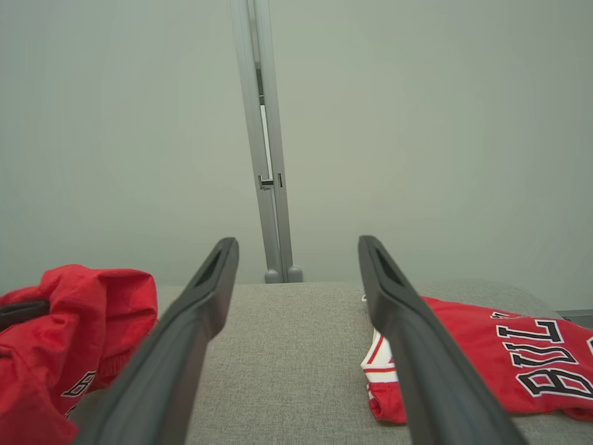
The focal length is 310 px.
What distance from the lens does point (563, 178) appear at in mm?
603

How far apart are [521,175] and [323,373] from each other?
0.575 meters

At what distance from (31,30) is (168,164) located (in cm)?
40.7

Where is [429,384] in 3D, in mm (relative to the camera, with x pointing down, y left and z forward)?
(33, -27, 62)

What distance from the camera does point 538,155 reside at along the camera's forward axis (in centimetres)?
58.6

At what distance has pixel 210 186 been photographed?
0.722 m

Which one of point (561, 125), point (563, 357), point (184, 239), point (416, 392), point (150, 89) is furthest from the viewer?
point (184, 239)

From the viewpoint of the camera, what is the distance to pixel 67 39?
0.619m

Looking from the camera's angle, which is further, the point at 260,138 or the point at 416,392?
the point at 260,138

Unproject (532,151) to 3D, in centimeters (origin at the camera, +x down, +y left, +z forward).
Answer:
(-13.6, -45.5, 58.5)

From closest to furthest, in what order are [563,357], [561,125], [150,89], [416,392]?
[416,392]
[563,357]
[561,125]
[150,89]

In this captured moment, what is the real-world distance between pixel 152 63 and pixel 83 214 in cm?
41.3

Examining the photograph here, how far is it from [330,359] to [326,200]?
1.397 feet

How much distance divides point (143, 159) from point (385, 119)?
0.550m

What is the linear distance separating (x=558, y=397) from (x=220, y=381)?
0.298m

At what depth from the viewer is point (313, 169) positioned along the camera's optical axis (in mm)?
680

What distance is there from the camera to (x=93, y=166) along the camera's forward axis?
2.320 feet

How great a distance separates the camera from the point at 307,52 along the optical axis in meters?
0.601

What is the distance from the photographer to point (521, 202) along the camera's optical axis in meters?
0.637

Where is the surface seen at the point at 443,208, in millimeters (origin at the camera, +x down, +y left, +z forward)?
(-30, -317, 661)

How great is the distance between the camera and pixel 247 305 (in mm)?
433

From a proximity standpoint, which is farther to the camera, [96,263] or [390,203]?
[96,263]

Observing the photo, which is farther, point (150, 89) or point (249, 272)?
point (249, 272)
